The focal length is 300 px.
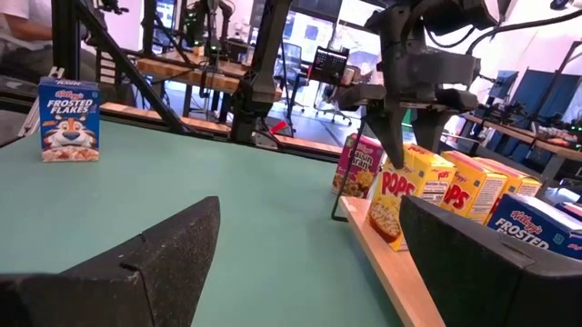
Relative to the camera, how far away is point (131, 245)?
2.70 inches

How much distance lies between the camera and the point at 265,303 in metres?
0.340

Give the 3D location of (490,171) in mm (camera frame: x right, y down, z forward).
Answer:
(243, 8, 353)

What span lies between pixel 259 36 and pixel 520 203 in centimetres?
53.7

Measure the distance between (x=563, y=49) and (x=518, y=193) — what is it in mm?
4276

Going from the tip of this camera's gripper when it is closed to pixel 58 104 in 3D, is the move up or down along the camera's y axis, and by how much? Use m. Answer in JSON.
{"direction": "up", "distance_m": 0.115}

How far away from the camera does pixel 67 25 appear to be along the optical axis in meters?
0.659

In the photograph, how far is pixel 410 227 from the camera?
9.9 centimetres

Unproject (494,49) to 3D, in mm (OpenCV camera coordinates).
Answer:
(2607, -1464, 3715)

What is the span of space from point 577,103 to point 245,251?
4.299 m

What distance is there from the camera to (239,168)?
0.678 m

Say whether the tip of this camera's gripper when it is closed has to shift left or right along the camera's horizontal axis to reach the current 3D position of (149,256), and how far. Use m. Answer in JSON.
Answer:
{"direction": "left", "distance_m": 0.041}

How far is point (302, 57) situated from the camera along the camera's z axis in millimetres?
3575

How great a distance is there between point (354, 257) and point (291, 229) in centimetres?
11.0

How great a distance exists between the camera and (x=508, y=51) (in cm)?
364.9

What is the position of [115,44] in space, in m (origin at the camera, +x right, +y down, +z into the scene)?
(-0.395, -0.272, 0.661)

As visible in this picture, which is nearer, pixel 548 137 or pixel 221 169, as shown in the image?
pixel 221 169

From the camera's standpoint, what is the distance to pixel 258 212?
519mm

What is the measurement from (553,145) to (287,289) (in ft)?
11.755

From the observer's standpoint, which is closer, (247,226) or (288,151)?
(247,226)

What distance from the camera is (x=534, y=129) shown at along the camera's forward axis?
3.222 meters

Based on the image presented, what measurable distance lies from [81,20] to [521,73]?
4.457 metres

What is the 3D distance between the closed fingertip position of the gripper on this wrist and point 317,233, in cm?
40.1

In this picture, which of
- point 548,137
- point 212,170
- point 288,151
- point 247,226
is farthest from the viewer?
point 548,137

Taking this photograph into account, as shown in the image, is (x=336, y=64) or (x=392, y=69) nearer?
(x=392, y=69)

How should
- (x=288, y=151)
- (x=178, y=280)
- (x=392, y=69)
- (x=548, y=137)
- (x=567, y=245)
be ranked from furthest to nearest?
(x=548, y=137) > (x=288, y=151) > (x=392, y=69) > (x=567, y=245) > (x=178, y=280)

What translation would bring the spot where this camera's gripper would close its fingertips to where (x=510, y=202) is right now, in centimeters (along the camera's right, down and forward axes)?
(21.2, 2.0, 18.5)
